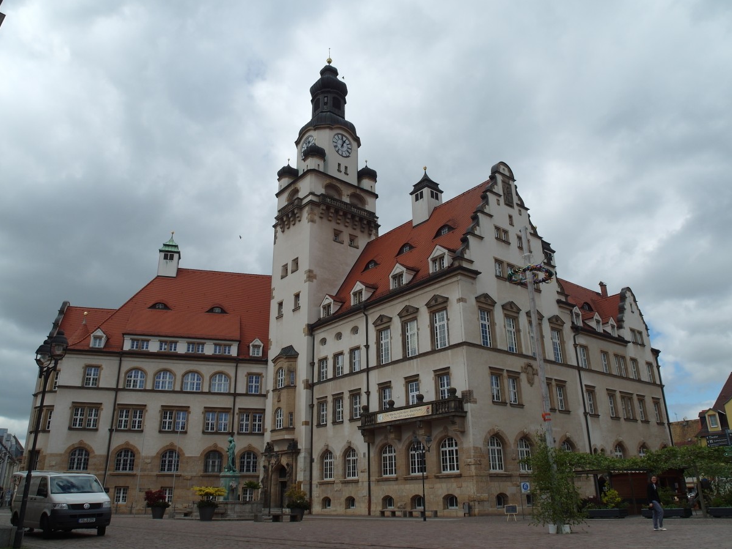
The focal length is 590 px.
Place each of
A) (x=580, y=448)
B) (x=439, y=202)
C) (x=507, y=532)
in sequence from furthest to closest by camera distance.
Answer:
(x=439, y=202)
(x=580, y=448)
(x=507, y=532)

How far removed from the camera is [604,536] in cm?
1614

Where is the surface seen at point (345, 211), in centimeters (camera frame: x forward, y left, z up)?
(4890, 169, 519)

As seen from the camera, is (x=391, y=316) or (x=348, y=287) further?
(x=348, y=287)

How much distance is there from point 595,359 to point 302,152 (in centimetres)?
2929

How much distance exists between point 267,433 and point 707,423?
43.0m

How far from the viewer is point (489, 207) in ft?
124

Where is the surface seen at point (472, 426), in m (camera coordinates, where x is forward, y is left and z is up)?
(30.65, -5.51, -7.86)

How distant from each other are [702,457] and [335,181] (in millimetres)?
34421

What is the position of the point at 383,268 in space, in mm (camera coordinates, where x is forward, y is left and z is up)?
(42531, -1248, 396)

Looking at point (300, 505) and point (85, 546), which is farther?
point (300, 505)

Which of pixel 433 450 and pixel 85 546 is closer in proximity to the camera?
pixel 85 546

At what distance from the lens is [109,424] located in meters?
44.5

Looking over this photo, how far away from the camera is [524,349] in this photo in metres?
35.5

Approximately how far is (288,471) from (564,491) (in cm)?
2716

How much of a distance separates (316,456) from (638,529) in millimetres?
25686

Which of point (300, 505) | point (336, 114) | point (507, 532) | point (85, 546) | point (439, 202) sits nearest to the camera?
point (85, 546)

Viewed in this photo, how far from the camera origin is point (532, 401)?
3463cm

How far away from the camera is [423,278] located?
35.8 meters

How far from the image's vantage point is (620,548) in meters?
12.9

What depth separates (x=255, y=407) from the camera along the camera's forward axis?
47881 millimetres

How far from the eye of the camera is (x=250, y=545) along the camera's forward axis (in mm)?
14957

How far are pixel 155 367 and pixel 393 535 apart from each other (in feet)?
110
